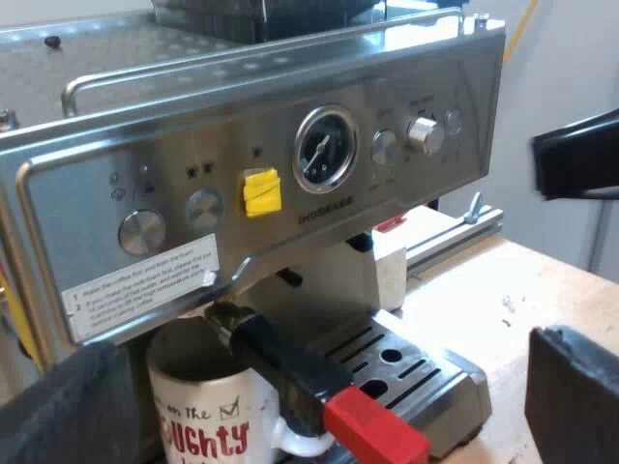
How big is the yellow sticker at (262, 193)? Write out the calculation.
Physical size ≈ 2.0 cm
Opposite edges: (259, 172), (266, 213)
Size in the image = √((266 − 259)² + (213 − 172)²) = 42 px
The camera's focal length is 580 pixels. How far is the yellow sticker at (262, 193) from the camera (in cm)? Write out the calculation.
Distance from the camera = focal length × physical size / size in the image = 580 × 2.0 / 42 = 27.6 cm
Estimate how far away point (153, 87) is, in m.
0.234
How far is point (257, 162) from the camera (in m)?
0.267
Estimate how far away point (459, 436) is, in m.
0.470
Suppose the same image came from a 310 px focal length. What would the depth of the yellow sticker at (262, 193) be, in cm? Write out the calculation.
Distance from the camera = focal length × physical size / size in the image = 310 × 2.0 / 42 = 14.8 cm
